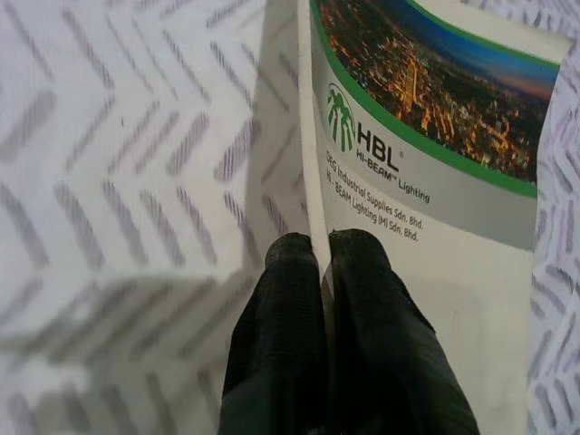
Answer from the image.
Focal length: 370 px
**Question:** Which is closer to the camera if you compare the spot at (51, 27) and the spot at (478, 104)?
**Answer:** Should be the spot at (51, 27).

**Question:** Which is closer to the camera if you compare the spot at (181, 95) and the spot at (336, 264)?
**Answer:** Should be the spot at (336, 264).

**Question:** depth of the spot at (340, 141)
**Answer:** About 15.2 cm from the camera.

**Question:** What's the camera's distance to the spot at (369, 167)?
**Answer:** Roughly 14.9 cm from the viewpoint.

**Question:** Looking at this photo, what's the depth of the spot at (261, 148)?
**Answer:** 15.1 cm from the camera.

